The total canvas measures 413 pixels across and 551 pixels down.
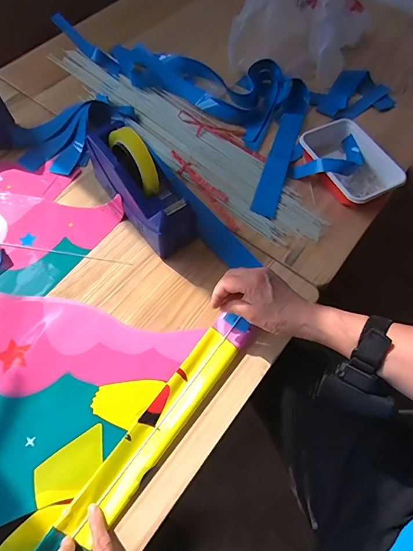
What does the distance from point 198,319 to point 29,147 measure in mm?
457

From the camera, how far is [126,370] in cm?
49.8

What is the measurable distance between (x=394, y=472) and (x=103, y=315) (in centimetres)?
41.6

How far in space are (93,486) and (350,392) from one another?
0.308 metres

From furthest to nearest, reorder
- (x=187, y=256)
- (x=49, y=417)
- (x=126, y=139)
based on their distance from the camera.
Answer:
(x=187, y=256)
(x=126, y=139)
(x=49, y=417)

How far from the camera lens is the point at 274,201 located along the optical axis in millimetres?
630

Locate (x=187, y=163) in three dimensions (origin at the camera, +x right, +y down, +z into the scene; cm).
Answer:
(-3.3, -19.9, 66.4)

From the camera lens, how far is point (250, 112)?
2.388 feet

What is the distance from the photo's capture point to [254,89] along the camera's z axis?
29.16 inches

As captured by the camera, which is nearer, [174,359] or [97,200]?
[174,359]

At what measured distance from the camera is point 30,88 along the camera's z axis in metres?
0.744

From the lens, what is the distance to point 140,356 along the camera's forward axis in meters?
0.506

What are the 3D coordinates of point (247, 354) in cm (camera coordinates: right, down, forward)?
(5.6, 10.9, 51.4)

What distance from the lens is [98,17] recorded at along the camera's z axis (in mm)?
1141

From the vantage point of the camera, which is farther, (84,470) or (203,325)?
(203,325)

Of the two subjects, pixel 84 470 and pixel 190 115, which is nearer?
pixel 84 470

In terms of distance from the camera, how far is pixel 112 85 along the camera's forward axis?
0.755 metres

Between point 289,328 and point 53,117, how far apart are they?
0.602 meters

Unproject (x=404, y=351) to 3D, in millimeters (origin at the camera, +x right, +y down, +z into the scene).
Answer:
(187, 72, 355)

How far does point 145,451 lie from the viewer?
1.474ft

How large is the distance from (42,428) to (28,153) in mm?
480

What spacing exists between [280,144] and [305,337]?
1.362 ft

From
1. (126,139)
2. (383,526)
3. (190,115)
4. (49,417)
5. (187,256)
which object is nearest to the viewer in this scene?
(383,526)
